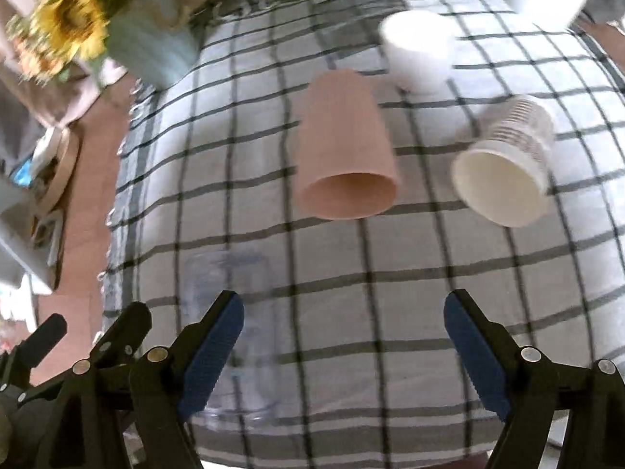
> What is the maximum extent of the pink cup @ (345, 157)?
0.120 m
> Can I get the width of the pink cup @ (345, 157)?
0.064 m
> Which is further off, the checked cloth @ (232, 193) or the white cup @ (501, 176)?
the checked cloth
